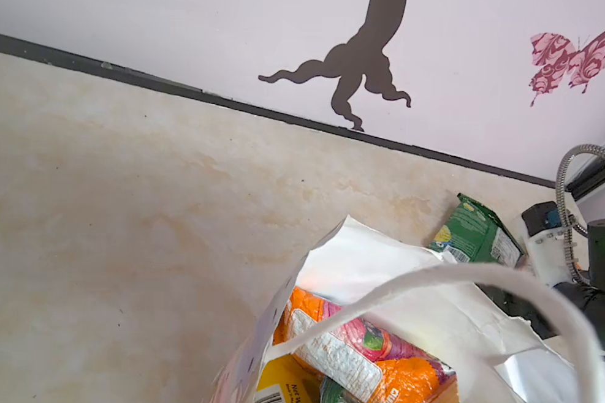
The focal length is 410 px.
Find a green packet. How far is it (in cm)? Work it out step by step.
Location: (475, 237)
Edges: (447, 221), (517, 261)
Apparent size = √((517 − 447)² + (261 − 221)²) = 81 px
True size ≈ 12.7 cm
Distance = focal length × true size / apparent size = 410 × 12.7 / 81 = 64.3 cm
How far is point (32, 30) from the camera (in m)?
0.490
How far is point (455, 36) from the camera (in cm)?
58.8
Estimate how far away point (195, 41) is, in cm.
53.3
